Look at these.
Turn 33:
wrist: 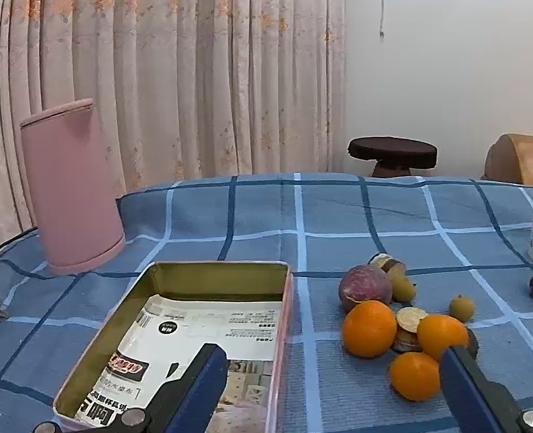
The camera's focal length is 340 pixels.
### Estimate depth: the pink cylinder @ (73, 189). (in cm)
The depth is 40.5 centimetres.

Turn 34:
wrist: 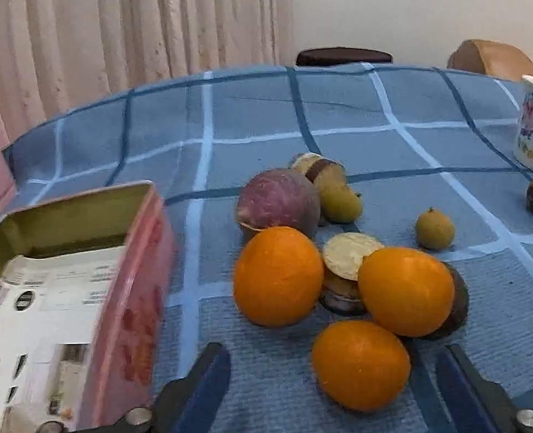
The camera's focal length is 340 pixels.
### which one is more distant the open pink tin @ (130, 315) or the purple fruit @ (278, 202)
It would be the purple fruit.

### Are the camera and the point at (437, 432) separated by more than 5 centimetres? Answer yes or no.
yes

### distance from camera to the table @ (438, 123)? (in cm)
Approximately 35.9 centimetres.

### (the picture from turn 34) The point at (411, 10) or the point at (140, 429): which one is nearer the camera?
The closer one is the point at (140, 429).

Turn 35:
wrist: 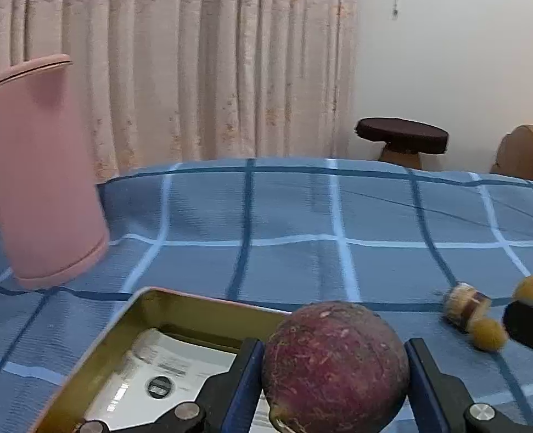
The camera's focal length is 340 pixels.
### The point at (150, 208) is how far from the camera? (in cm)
Looks like 41.2 centimetres.

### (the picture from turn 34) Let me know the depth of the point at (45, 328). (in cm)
Roughly 17.3 centimetres from the viewpoint.

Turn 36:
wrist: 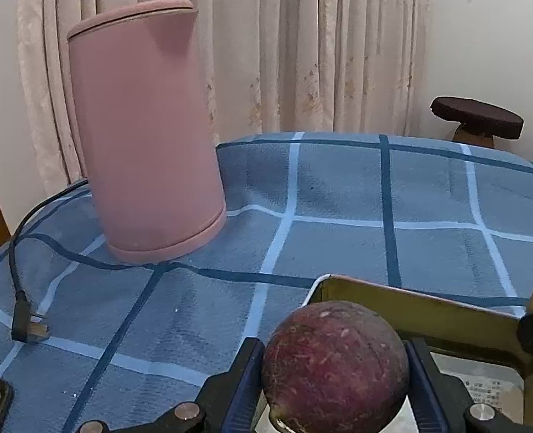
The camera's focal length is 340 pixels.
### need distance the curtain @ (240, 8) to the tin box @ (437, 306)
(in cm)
It's about 116.6 centimetres.

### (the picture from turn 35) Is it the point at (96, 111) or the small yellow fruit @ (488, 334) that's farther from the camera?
The point at (96, 111) is more distant.

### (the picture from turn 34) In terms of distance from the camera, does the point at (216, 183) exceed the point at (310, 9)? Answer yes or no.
no

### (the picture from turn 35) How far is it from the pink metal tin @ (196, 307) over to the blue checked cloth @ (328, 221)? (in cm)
It's about 20.7 centimetres.

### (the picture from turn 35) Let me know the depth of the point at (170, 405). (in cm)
Estimated at 18.6 centimetres.

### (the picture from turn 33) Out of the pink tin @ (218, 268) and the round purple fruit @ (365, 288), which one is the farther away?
It would be the pink tin.

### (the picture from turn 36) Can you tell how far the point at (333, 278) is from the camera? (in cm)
The depth is 20.1 centimetres.

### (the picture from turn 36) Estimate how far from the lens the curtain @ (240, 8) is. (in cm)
101.5 centimetres, roughly.

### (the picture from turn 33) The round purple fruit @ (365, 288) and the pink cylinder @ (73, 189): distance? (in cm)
I get 38.6 centimetres.

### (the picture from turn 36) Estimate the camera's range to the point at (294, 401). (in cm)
The camera is 8.5 centimetres from the point at (294, 401).

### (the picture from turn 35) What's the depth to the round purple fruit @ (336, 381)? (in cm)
Depth: 8.2 centimetres.

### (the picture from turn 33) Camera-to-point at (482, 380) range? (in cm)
I'd say 7.4 centimetres.

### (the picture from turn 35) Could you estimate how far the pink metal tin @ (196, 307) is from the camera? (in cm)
That's 22.1 centimetres.

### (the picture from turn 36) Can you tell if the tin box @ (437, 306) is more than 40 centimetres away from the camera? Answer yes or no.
no

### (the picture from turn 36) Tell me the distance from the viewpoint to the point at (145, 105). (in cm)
25.1 centimetres from the camera.

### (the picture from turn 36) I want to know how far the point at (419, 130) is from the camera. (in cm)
About 240.1 centimetres.

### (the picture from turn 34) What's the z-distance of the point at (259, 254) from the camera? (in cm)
Looks like 15.0 centimetres.

